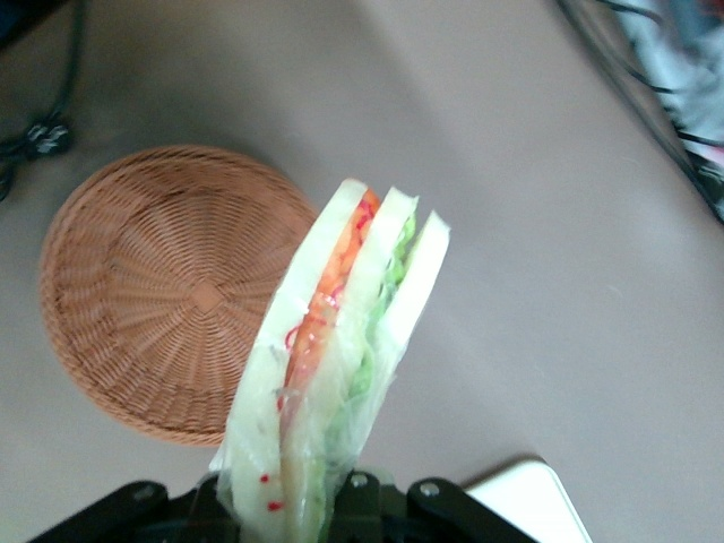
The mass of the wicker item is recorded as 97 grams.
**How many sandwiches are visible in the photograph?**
One sandwich

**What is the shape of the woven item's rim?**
Round

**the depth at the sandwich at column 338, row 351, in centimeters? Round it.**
Approx. 12 centimeters.

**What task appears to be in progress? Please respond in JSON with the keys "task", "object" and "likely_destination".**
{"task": "pick and place", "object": "sandwich", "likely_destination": "wicker basket"}

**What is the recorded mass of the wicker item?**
The recorded mass of the wicker item is 97 grams.

